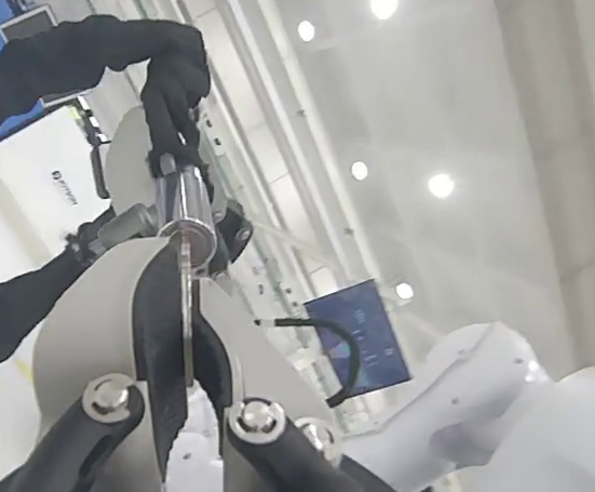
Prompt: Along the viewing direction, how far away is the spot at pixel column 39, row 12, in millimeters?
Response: Somewhere near 2058 millimeters.

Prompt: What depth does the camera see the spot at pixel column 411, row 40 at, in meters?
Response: Its depth is about 6.259 meters.

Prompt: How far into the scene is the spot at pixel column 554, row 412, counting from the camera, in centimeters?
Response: Approximately 41.3 centimeters.

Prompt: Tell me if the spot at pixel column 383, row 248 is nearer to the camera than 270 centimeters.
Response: nope

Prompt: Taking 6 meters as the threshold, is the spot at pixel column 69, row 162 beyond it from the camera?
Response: nope

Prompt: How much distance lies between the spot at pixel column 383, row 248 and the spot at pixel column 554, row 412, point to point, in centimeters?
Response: Somewhere around 641.5 centimeters.

